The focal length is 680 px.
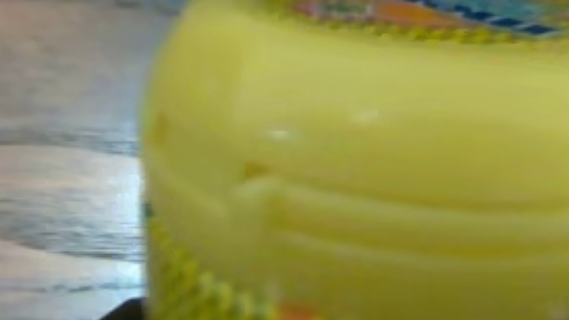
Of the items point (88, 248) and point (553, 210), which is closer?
point (553, 210)

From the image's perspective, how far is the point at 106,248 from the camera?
4.87 inches

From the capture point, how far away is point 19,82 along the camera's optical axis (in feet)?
0.37

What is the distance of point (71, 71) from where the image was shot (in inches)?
4.39

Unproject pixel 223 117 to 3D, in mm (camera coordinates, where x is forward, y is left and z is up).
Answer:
(62, 5, 4)

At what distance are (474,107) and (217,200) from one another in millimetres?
24

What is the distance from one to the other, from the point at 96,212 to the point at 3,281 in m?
0.02

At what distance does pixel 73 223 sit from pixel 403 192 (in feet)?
0.26

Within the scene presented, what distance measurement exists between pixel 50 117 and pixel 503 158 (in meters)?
0.08

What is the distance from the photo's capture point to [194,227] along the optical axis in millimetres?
64

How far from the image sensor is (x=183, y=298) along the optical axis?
0.07 meters

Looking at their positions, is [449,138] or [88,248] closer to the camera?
[449,138]

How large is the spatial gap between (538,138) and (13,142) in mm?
91

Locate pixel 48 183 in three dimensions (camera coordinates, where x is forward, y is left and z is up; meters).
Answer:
(0.121, 0.039, -0.004)

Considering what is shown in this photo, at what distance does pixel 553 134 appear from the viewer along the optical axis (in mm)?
58

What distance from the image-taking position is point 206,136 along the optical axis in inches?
2.48

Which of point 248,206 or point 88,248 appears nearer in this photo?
point 248,206

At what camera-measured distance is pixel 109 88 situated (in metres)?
0.11

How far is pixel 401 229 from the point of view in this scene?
0.06 metres

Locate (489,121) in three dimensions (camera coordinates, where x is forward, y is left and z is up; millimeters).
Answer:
(58, -18, 3)
